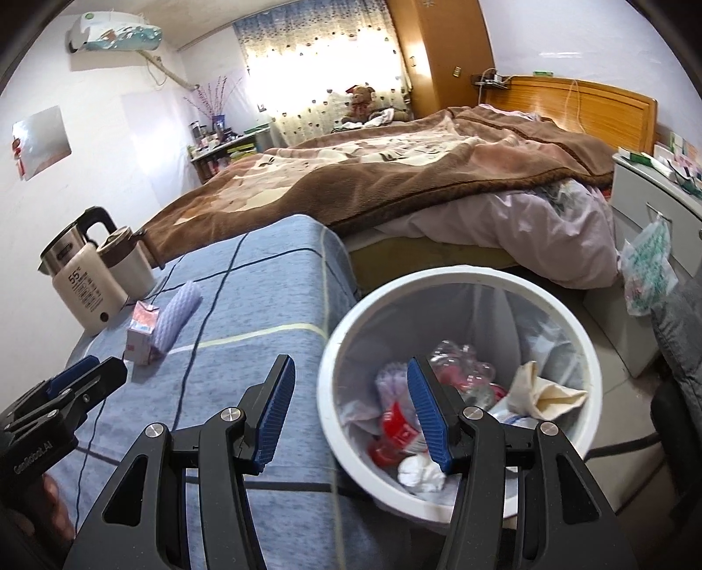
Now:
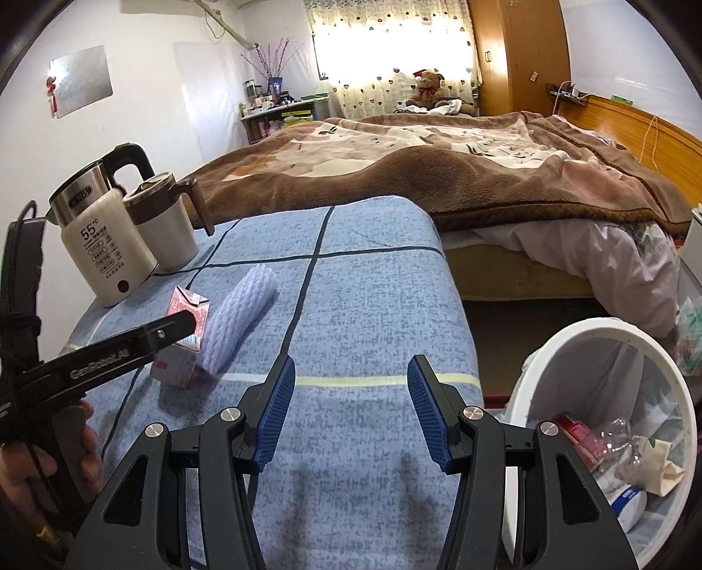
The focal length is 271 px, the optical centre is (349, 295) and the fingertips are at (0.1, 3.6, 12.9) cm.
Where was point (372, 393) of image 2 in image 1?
[244, 342]
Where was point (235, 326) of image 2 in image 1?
[174, 321]
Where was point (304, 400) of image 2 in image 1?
[208, 353]
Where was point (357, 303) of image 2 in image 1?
[246, 294]
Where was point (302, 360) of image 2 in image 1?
[210, 332]
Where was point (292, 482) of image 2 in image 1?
[198, 400]
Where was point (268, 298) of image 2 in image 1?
[195, 302]
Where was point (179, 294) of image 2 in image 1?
[139, 306]
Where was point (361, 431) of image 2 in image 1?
[235, 364]
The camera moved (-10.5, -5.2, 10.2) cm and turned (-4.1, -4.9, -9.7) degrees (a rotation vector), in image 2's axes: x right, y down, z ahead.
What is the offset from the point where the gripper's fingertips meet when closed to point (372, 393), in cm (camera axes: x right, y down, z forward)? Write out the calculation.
In image 1: (244, 342)
Lens distortion: too large to triangulate
Estimated depth ≈ 16.8 cm
Right of the camera ≈ 1.5 cm
Down from the camera ≈ 6.4 cm
Offset = (right, down, depth) - fingertips = (1.5, 6.4, 16.8) - (0.1, 3.6, 12.9) = (1.4, 2.8, 3.9) cm
Would the fingertips close on that exact spot? no
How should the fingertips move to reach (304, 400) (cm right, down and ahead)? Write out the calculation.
In image 1: (208, 353)
Lens distortion: noticeable, but triangulation still works here
With the camera's turn undone = (208, 353) rotated by (4.1, 4.9, 9.7) degrees = (232, 310)
Parallax in y = 310 - 400 = -90 px
Pixels from centre = 310 - 295 = 15 px
Depth = (focal length * move down - pixels from centre * move ahead) / parallax = (271 * (-5.2) - 15 * 10.2) / (-90) = (-1409.2 - 153) / (-90) = -1562.2 / (-90) = 17.4 cm
Right of the camera ≈ -3.1 cm
Down from the camera ≈ 7.1 cm
Offset = (right, down, depth) - fingertips = (-3.1, 7.1, 17.4) - (0.1, 3.6, 12.9) = (-3.2, 3.5, 4.5) cm
Would the fingertips close on that exact spot? no
